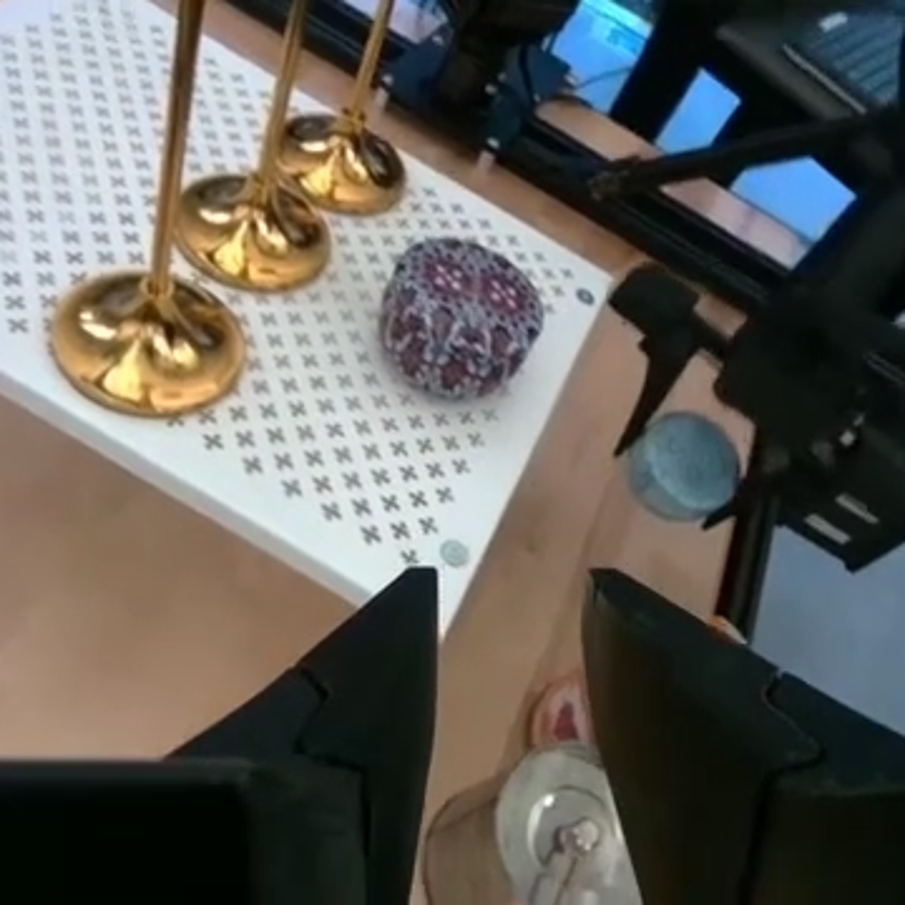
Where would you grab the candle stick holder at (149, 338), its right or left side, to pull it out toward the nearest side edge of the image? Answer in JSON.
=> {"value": "left"}
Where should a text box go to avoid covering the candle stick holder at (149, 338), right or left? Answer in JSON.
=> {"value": "right"}
